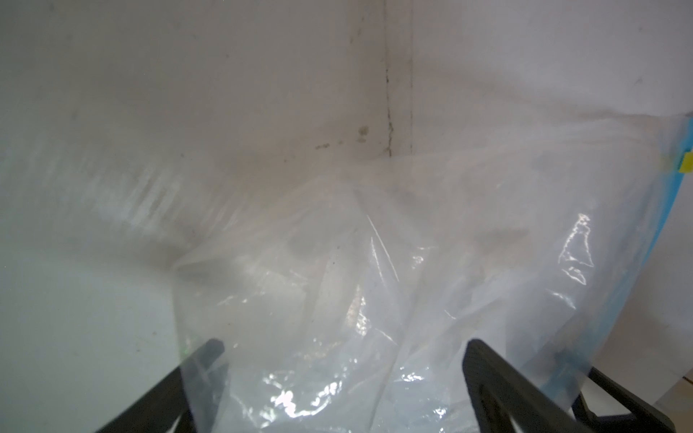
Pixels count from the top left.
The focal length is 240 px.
depth reading for point (x=61, y=195) - 84 mm.
farther one between point (x=518, y=38) and point (x=248, y=16) - Point (x=518, y=38).
distance point (x=195, y=223) to point (x=513, y=60) - 161 mm.
lens-to-point (x=513, y=60) distance - 115 mm.
distance between point (x=435, y=106) and point (x=248, y=16) - 82 mm.
point (x=195, y=223) depth value - 101 mm.
point (x=518, y=38) → point (x=61, y=195) length - 195 mm.
estimated depth of point (x=74, y=265) - 93 mm.
